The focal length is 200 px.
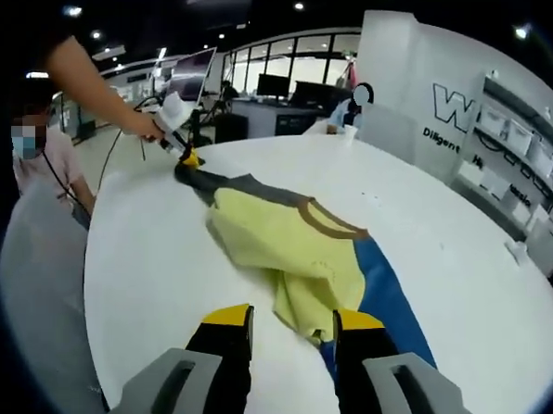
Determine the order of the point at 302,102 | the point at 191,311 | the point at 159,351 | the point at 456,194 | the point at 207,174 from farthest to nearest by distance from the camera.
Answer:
the point at 302,102, the point at 456,194, the point at 207,174, the point at 191,311, the point at 159,351

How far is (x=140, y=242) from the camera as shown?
0.25 metres

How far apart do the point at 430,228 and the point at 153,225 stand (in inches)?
22.76

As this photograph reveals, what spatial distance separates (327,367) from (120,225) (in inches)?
15.09

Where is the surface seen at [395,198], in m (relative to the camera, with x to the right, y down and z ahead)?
(0.314, -0.026, 0.452)

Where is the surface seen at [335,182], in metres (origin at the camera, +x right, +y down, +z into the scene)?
(0.147, -0.061, 0.474)

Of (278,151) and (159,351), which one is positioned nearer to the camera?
(159,351)

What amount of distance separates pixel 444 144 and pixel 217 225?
261.5 centimetres

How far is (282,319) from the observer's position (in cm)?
18.6

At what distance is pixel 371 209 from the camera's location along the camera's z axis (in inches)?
15.28

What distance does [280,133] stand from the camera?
7.195ft

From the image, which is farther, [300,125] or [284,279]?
[300,125]

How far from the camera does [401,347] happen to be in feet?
0.48

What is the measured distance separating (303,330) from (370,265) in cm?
14.6

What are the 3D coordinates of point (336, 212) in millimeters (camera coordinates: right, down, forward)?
(114, 10, 364)

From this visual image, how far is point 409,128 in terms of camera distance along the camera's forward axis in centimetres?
102.6

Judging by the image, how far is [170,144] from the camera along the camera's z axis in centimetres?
38.4

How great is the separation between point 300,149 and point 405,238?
0.47m

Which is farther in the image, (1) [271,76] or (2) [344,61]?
(2) [344,61]

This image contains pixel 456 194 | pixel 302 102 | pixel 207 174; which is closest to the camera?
pixel 207 174

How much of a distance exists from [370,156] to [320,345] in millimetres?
784

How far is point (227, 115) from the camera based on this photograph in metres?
2.49

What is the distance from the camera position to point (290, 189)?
16.54 inches
